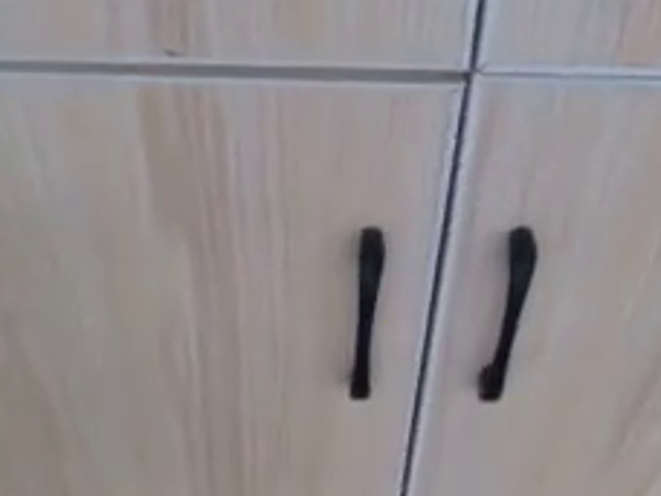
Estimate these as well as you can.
Less than 61cm between the lens and the spot at pixel (384, 213)? Yes or no?
Yes.
Report the depth value at the spot at pixel (68, 349). Answer in a sentence.
From the viewpoint of this photo, the spot at pixel (68, 349) is 54.7cm away.
Distance of the paired cabinet doors near (236, 436) from the lens? Answer in a sentence.
The distance from the camera to the paired cabinet doors near (236, 436) comes out to 60.3cm.
Distance between the paired cabinet doors near (236, 436) and the spot at pixel (68, 349) please
Reply in plain English.
Straight-line distance, the paired cabinet doors near (236, 436) to the spot at pixel (68, 349): 12.4cm.
